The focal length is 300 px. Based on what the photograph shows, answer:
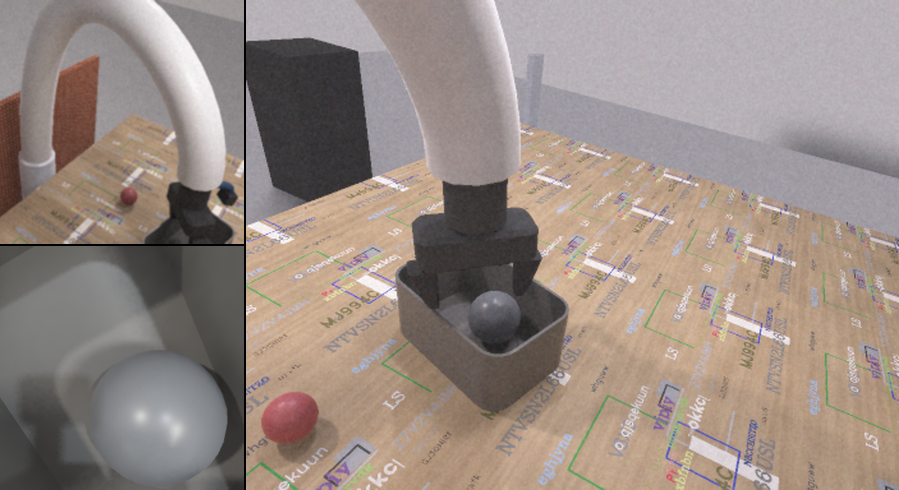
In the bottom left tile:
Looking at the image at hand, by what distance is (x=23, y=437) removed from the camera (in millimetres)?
151

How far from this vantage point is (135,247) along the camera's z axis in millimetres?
136

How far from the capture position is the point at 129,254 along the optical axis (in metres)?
0.137

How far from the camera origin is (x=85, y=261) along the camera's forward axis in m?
0.136

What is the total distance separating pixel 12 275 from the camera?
0.135 meters

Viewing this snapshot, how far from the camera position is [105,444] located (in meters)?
0.109

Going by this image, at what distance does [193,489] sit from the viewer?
0.171 metres

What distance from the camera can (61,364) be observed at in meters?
0.147

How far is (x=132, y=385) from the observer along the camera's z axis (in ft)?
0.343
